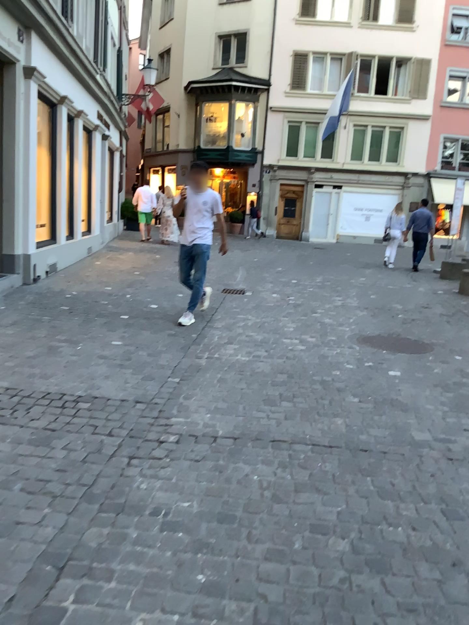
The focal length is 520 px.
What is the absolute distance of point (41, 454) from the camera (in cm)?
263

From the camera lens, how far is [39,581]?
178 cm

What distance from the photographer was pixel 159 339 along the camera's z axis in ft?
16.1

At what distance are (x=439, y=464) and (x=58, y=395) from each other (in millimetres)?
2334

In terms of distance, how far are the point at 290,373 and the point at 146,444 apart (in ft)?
5.28

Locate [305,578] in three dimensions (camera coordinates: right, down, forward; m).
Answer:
(0.25, 0.97, 1.85)

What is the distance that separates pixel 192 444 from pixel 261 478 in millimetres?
499

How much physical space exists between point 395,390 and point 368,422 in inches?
28.0

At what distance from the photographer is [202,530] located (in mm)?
2102

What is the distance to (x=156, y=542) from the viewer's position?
2016 millimetres

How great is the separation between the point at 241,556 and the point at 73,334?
129 inches

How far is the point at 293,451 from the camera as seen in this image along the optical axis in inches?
111

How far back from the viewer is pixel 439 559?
2.00 metres

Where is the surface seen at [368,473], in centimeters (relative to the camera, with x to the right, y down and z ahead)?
(68, 84, 261)

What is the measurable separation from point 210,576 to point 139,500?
0.57 m

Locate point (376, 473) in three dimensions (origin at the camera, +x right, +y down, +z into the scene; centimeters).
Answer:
(72, 84, 261)

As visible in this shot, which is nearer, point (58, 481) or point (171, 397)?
point (58, 481)

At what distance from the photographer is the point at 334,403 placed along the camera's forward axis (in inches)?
140

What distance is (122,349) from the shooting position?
4.50 m
